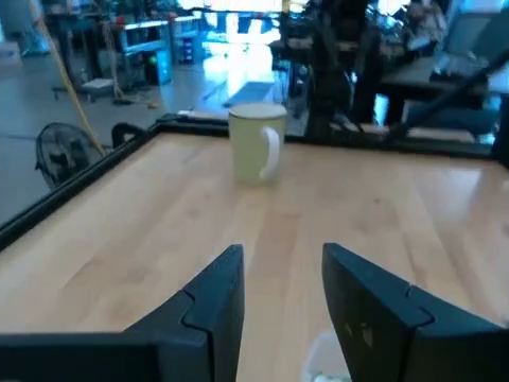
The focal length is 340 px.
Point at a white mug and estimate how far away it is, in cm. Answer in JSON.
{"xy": [257, 118], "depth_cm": 51.8}
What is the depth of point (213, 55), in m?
4.817
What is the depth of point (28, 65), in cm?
565.4
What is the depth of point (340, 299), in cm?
9.0
